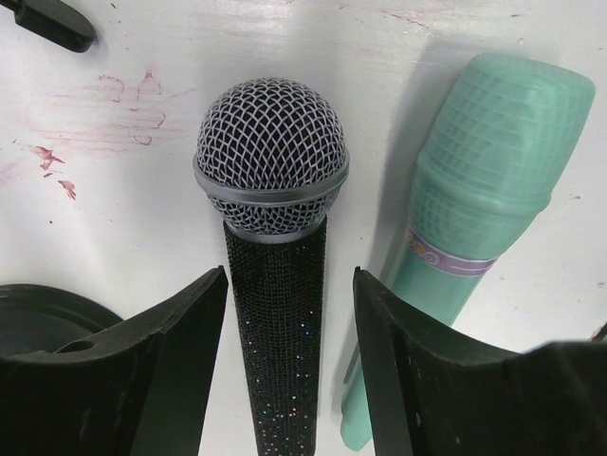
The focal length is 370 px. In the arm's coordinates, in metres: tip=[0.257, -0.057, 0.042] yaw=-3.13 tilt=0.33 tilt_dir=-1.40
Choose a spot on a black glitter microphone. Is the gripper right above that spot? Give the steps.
Black glitter microphone: pixel (275, 237)
Going straight down, the gripper lands at: (290, 279)
Offset right in the picture: about -0.003 m
Offset up in the picture: about 0.030 m
Picture right, in the arm's axes = (cos(yaw), sin(yaw)) = (cos(-3.13), sin(-3.13)) = (-1.000, -0.012)
Picture up, in the arm's axes = (-sin(yaw), cos(yaw)) = (0.012, -1.000)
Move = offset right * picture right + offset up * picture up = -0.003 * (-1.000, -0.012) + 0.030 * (0.012, -1.000) = (0.003, -0.030) m
Target = tip + move = (0.257, -0.057) + (0.003, -0.030) = (0.260, -0.087) m
Distance to move = sqrt(0.003^2 + (-0.030)^2) = 0.030 m
Lined up (within 0.02 m)? 0.030 >= 0.02, so no
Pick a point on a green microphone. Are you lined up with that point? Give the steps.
Green microphone: pixel (474, 190)
Going straight down, the gripper lands at: (290, 279)
Offset right in the picture: about 0.063 m
Offset up in the picture: about 0.041 m
Picture right, in the arm's axes = (cos(yaw), sin(yaw)) = (cos(-3.13), sin(-3.13)) = (-1.000, -0.012)
Picture up, in the arm's axes = (-sin(yaw), cos(yaw)) = (0.012, -1.000)
Move = offset right * picture right + offset up * picture up = 0.063 * (-1.000, -0.012) + 0.041 * (0.012, -1.000) = (-0.063, -0.042) m
Target = tip + move = (0.257, -0.057) + (-0.063, -0.042) = (0.194, -0.099) m
Distance to move = sqrt((-0.063)^2 + (-0.042)^2) = 0.076 m
Lined up (within 0.02 m)? 0.076 >= 0.02, so no
